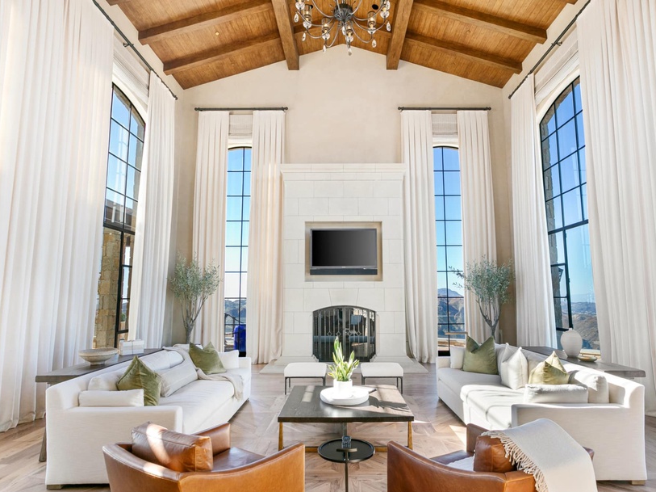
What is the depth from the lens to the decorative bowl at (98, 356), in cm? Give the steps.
Opposite edges: (79, 356), (117, 352)
Physical size across the view: about 33.4 cm
Apparent size = sqrt((117 - 79)^2 + (356 - 352)^2) = 38 px
Focal length: about 410 px
Depth = focal length * physical size / apparent size = 410 * 33.4 / 38 = 360.4 cm
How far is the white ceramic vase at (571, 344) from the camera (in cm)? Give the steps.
Opposite edges: (571, 328), (571, 357)
Physical size across the view: about 28.0 cm
Apparent size = 357 - 328 = 29 px
Depth = focal length * physical size / apparent size = 410 * 28.0 / 29 = 395.9 cm
